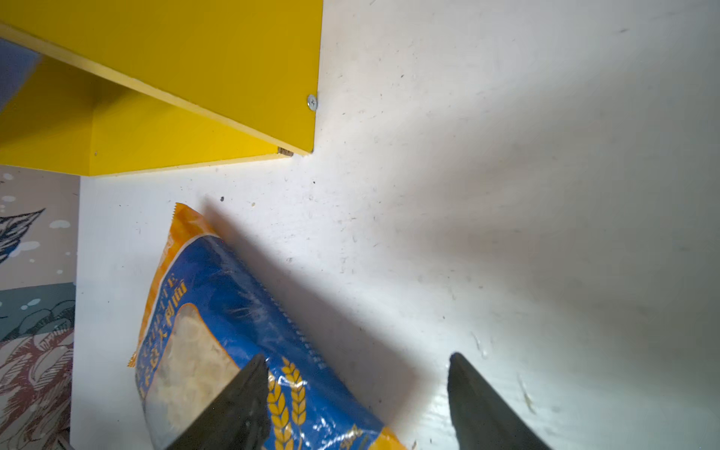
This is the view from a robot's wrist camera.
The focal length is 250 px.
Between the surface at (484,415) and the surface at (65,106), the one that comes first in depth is the surface at (484,415).
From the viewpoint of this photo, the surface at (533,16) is 13 centimeters away.
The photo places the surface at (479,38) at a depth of 14 centimeters.
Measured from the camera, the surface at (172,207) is 31 centimeters away.
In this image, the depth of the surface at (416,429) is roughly 15 centimeters.
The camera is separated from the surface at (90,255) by 45 centimeters.
